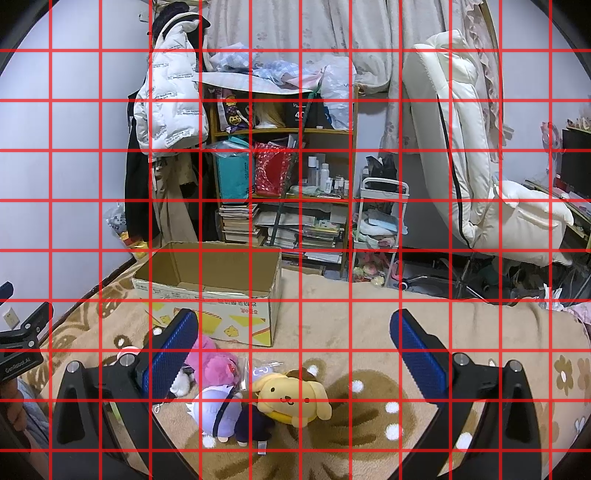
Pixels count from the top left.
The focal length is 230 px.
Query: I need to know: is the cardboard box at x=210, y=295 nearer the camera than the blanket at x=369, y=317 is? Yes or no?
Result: Yes.
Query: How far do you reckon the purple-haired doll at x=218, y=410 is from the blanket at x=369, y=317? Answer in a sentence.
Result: I get 12.6 inches.
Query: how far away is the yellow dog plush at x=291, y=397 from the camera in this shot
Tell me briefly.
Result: Somewhere near 9.3 inches.
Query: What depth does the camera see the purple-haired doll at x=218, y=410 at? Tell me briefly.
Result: Looks like 8.4 inches.
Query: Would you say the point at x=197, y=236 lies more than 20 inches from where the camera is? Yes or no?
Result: Yes.
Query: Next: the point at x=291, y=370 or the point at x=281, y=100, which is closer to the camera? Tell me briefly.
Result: Closer: the point at x=291, y=370
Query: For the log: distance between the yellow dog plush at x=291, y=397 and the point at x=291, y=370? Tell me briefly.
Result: About 3.2 inches, straight-line.
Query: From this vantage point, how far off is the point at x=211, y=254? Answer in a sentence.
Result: I'd say 17.1 inches.
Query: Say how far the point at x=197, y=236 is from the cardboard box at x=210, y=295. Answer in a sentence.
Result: That's roughly 40.5 inches.
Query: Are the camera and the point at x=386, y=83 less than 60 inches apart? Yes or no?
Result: Yes.
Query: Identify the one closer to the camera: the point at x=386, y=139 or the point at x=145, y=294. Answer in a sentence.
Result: The point at x=145, y=294 is nearer the lens.
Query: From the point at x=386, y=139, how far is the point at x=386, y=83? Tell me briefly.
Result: Roughly 11.6 inches in a straight line.
